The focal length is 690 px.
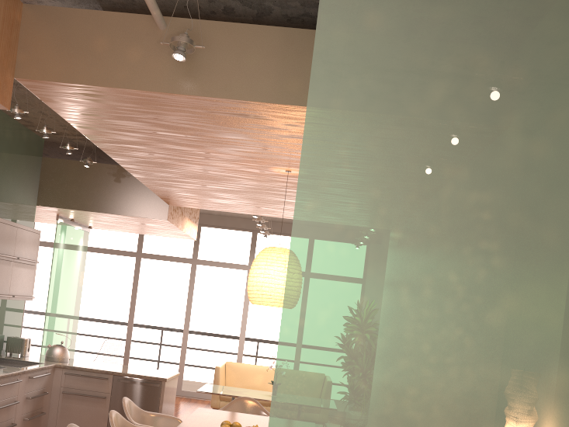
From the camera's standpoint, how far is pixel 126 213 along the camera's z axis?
7918 mm

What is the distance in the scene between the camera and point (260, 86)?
144 inches

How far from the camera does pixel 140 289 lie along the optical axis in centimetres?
1219

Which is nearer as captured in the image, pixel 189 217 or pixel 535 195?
pixel 535 195

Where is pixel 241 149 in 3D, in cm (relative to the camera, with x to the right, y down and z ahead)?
(-29, -43, 474)

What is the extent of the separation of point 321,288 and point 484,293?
1.88ft

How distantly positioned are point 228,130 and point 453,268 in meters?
2.16

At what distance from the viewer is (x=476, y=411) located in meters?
2.37

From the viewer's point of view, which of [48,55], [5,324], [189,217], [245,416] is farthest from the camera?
[189,217]

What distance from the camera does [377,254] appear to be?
2.46m

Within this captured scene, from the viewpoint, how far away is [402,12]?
2589 mm

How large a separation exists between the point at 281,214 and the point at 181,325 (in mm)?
5223

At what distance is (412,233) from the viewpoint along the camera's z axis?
2.47m

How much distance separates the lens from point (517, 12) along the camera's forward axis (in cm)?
258

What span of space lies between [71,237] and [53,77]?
595 centimetres

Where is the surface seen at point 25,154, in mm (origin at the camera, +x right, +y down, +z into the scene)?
(-2851, -651, 7556)

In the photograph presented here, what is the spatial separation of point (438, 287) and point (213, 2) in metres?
2.31

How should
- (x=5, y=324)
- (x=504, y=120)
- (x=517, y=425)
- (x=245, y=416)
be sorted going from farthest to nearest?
(x=5, y=324), (x=245, y=416), (x=504, y=120), (x=517, y=425)

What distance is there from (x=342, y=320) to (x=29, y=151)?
616cm

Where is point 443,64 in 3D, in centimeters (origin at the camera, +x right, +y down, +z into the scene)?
(56, -52, 256)

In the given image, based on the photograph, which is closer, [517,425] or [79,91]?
[517,425]

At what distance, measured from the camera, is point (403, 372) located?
2399mm
